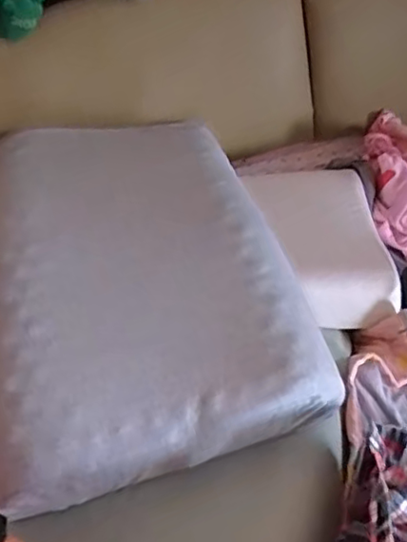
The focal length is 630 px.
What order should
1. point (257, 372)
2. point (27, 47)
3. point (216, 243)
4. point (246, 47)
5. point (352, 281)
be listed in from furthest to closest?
point (246, 47), point (27, 47), point (352, 281), point (216, 243), point (257, 372)

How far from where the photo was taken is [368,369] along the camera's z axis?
2.478 ft

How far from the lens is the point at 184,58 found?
1005 mm

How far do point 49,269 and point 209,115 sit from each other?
1.743ft

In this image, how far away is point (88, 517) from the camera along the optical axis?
0.68 m

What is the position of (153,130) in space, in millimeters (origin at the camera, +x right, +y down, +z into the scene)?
(-80, -224, 996)

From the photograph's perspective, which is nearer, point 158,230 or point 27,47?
point 158,230

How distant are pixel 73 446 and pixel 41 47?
23.88 inches

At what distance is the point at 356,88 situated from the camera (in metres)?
1.16

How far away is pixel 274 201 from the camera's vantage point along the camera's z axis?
95.6 centimetres

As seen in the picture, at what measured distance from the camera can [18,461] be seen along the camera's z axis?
615 millimetres

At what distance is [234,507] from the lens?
0.69 meters

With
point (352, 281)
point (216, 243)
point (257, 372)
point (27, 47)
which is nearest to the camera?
point (257, 372)

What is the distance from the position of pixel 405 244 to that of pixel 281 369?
45.6 centimetres

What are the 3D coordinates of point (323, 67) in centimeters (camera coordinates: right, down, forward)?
(21.5, -36.4, 110.0)

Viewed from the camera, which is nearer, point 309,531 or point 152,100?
point 309,531

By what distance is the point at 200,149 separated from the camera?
3.024 feet

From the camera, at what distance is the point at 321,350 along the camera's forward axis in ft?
2.14

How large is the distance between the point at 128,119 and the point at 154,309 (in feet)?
1.67

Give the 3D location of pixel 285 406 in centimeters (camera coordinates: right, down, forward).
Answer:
(8.3, 13.6, 64.0)

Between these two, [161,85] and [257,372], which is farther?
[161,85]

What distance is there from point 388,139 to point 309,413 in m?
0.63

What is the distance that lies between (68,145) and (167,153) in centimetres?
15.2
